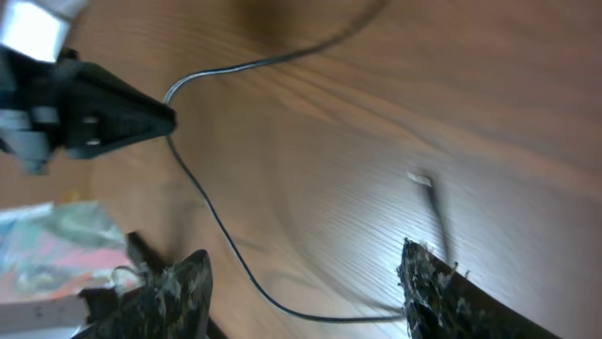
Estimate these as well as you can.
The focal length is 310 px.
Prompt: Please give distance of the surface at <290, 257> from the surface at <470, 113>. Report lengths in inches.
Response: 9.7 in

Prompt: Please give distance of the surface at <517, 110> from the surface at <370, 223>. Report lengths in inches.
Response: 5.7 in

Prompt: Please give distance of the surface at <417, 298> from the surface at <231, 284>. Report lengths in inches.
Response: 16.7 in

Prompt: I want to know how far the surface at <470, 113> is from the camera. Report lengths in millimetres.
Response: 215 mm

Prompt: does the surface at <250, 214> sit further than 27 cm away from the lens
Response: yes

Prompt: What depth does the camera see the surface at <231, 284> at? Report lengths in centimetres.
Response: 45.9 cm

